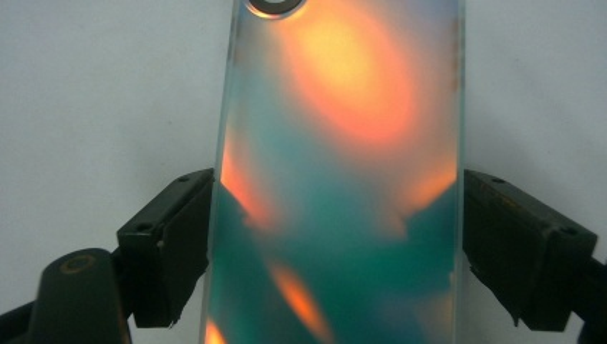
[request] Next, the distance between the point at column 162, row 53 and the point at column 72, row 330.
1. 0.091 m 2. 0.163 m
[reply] 1.
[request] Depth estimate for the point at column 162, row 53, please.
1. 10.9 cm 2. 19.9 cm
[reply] 1.
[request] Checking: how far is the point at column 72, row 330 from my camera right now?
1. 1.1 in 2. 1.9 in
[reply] 2.
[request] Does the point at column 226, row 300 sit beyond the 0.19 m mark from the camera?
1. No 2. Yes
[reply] 1.
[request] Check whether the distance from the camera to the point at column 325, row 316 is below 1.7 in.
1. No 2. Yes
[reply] 1.
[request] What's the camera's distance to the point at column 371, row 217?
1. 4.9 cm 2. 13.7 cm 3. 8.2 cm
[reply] 3.
